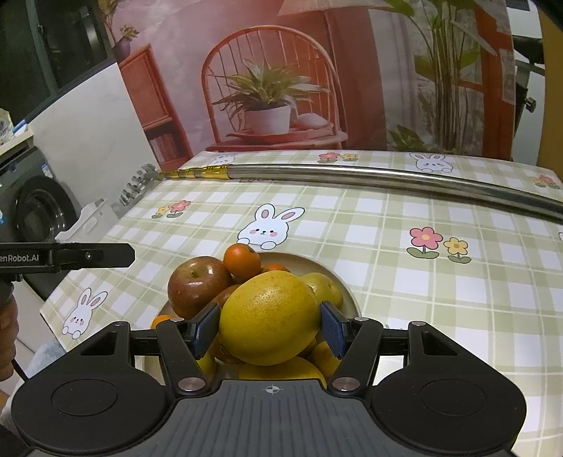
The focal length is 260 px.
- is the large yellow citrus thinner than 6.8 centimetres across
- yes
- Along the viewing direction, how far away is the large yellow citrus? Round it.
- The range from the camera to the large yellow citrus is 12 centimetres.
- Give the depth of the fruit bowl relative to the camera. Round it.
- The distance from the camera to the fruit bowl comes out to 22 centimetres.
